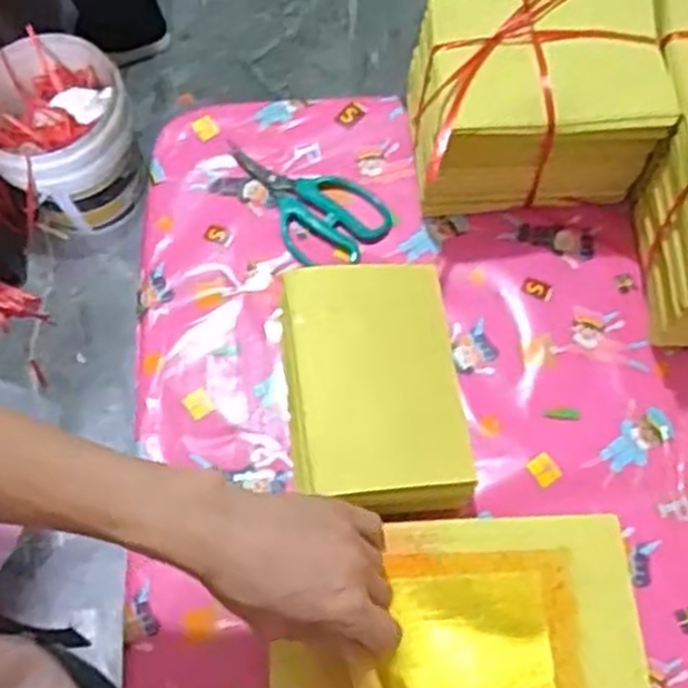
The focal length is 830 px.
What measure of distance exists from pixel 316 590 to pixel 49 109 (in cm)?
117.8

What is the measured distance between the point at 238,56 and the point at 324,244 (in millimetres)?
1115

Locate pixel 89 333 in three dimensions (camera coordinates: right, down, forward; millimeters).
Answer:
(-446, -19, 1449)

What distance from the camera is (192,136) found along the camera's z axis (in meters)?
0.70

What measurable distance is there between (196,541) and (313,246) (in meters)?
0.31

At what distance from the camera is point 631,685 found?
20.29 inches

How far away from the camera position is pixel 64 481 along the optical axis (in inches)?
15.29

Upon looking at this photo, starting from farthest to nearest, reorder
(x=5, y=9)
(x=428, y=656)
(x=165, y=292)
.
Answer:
(x=5, y=9) → (x=165, y=292) → (x=428, y=656)

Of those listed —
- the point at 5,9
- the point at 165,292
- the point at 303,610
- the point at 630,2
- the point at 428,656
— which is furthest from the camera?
the point at 5,9

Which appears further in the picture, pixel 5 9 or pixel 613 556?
pixel 5 9

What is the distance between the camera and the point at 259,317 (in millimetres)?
649

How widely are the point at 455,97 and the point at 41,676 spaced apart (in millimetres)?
444

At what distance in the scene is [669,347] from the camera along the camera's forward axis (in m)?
0.63

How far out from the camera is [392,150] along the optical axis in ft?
2.27

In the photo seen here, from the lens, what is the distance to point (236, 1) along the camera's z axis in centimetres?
164.0

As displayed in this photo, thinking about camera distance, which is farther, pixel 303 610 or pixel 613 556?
pixel 613 556

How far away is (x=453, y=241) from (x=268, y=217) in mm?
150

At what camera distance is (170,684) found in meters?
0.56

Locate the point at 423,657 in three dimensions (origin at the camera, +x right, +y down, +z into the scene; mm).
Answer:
(49, 195, 525)

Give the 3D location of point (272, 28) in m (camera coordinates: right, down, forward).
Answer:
(-0.142, -0.624, 1.631)

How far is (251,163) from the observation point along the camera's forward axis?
26.90 inches

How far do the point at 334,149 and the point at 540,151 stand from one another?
7.10 inches

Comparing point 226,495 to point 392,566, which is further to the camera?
point 392,566
